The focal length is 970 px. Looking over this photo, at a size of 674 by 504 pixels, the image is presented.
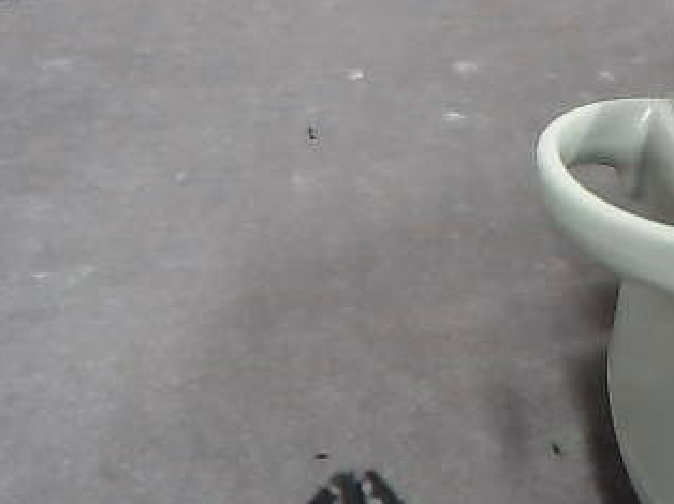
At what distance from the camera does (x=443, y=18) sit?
26.12 inches

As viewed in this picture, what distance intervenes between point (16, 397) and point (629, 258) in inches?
9.21

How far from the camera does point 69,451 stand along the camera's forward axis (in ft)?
1.017

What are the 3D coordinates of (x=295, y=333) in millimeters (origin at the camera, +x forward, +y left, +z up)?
(359, 15, -30)

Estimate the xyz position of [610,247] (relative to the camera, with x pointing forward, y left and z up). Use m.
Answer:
(0.177, -0.050, 0.001)

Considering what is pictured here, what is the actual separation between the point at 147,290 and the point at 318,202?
0.314ft

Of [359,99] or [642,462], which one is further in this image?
[359,99]

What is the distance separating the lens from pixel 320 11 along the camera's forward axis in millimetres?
687

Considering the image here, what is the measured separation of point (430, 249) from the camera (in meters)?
0.405

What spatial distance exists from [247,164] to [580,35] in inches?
10.09

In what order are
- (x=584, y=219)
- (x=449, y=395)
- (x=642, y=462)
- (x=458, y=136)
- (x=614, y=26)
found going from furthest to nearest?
(x=614, y=26), (x=458, y=136), (x=449, y=395), (x=642, y=462), (x=584, y=219)

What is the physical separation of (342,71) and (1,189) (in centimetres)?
21.3

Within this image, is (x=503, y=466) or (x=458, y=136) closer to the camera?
(x=503, y=466)

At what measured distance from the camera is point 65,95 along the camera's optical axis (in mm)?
579

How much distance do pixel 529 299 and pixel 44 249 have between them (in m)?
0.207

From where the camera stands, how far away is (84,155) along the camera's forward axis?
1.658ft

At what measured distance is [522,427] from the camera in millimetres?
307

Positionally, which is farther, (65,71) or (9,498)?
(65,71)

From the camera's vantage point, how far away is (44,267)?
41.0cm

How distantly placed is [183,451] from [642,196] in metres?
0.165

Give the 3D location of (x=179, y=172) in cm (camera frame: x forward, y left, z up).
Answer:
(48.2, 7.7, 3.9)

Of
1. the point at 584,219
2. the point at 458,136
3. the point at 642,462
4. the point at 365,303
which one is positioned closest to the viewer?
the point at 584,219

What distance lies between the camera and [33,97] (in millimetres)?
579
